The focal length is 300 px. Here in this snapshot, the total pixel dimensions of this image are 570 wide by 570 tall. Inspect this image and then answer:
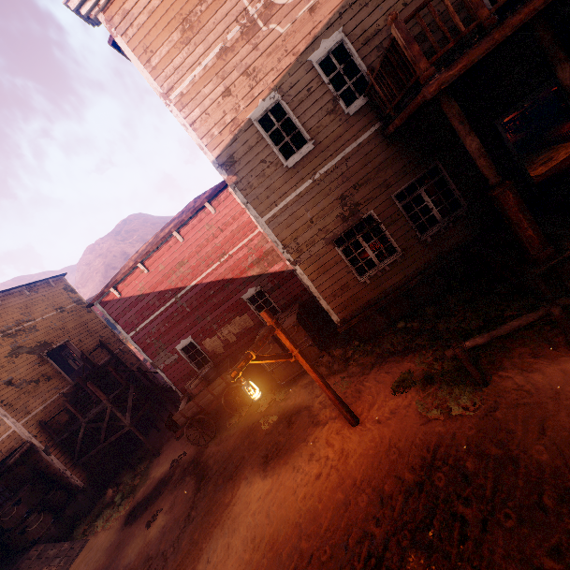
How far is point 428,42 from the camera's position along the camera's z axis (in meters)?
7.28

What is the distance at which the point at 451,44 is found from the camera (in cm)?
467

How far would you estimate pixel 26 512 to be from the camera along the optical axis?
38.2 ft

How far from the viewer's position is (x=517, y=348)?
569 cm

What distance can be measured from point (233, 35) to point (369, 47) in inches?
133

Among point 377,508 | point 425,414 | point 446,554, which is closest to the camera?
point 446,554

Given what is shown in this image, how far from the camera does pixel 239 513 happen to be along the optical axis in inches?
272

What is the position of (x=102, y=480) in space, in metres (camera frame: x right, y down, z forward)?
(-8.75, 9.39, 14.10)

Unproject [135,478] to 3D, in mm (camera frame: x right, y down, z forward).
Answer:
(-6461, 8368, 12702)

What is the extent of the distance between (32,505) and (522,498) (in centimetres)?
1687

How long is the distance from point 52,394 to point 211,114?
15590 mm

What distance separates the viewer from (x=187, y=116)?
8175 mm

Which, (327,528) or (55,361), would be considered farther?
(55,361)

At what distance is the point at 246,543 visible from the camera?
601 centimetres

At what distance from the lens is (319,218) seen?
8558 mm

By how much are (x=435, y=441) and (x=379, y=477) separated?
1.19 metres

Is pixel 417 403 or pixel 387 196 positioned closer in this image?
pixel 417 403

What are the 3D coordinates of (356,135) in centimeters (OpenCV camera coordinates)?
(186, -391, 793)

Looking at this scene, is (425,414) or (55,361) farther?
(55,361)

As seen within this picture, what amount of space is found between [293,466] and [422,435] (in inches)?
126

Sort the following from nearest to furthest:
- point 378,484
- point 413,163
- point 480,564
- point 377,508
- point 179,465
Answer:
point 480,564
point 377,508
point 378,484
point 413,163
point 179,465

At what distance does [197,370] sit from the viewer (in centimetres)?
1358

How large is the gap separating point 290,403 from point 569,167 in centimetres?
1034
